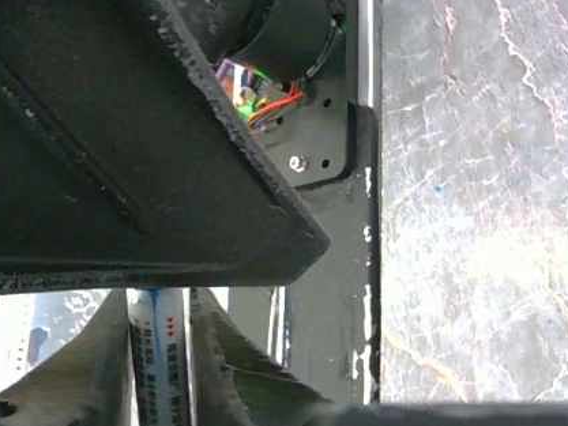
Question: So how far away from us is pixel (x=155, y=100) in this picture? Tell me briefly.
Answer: Pixel (x=155, y=100) appears at a camera distance of 0.090 m.

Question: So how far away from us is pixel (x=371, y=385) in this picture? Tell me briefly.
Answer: Pixel (x=371, y=385) appears at a camera distance of 0.326 m.

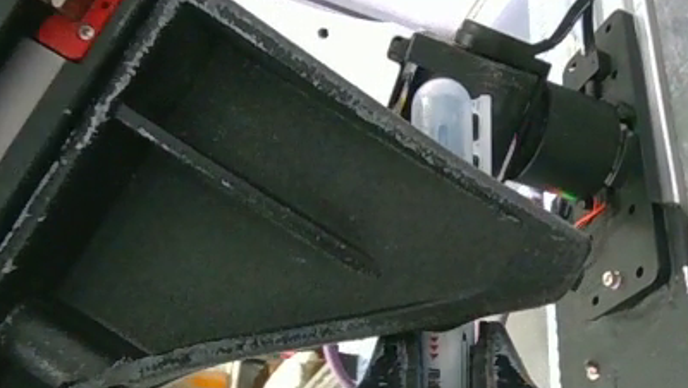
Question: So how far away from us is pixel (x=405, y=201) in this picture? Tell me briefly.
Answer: Pixel (x=405, y=201) appears at a camera distance of 0.125 m.

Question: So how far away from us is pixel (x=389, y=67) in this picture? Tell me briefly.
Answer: Pixel (x=389, y=67) appears at a camera distance of 0.375 m.

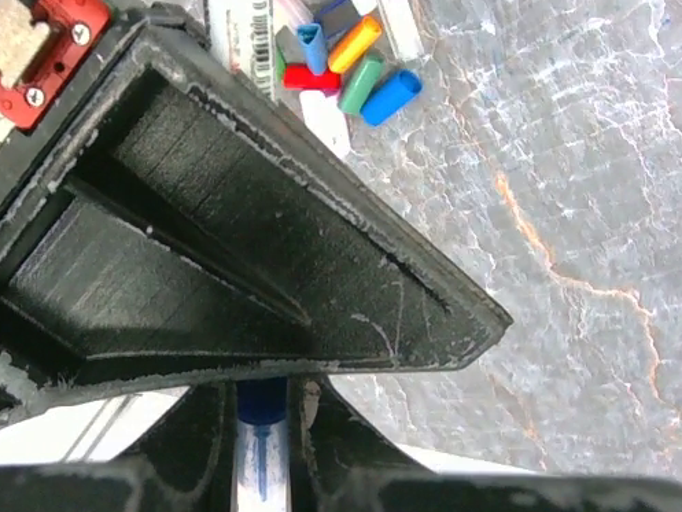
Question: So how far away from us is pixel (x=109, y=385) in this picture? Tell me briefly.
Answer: Pixel (x=109, y=385) appears at a camera distance of 0.104 m.

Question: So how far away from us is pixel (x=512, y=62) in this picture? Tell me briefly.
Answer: Pixel (x=512, y=62) appears at a camera distance of 0.287 m.

